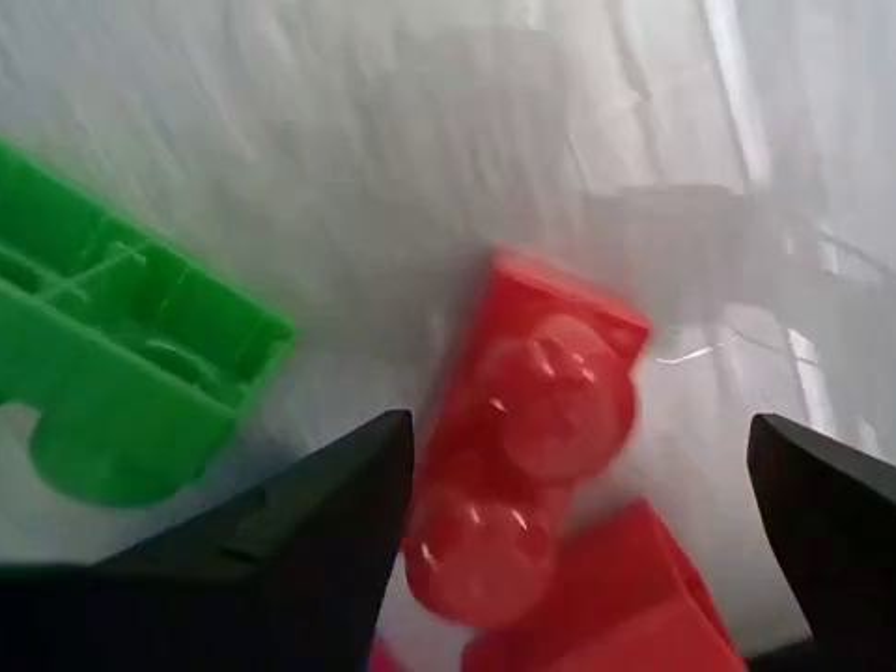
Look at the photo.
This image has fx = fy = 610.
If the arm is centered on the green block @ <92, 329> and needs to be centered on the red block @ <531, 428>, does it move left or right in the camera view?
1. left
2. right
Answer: 2.
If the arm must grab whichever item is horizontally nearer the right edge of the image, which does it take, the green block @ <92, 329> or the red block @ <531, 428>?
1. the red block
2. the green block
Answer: 1.
